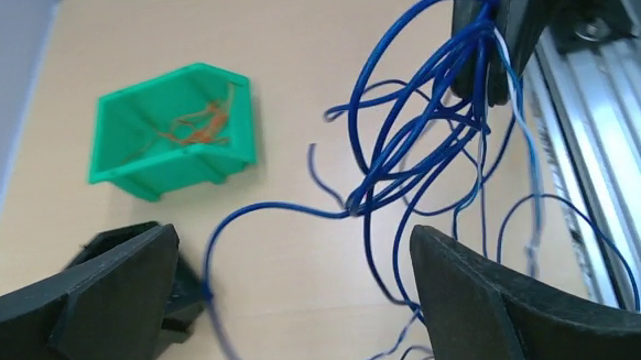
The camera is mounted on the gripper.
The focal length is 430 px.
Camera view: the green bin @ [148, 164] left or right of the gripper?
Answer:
left
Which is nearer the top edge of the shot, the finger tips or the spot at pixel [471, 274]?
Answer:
the finger tips
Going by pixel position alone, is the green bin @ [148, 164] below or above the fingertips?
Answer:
above
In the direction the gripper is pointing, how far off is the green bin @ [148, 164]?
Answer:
~22.1 centimetres
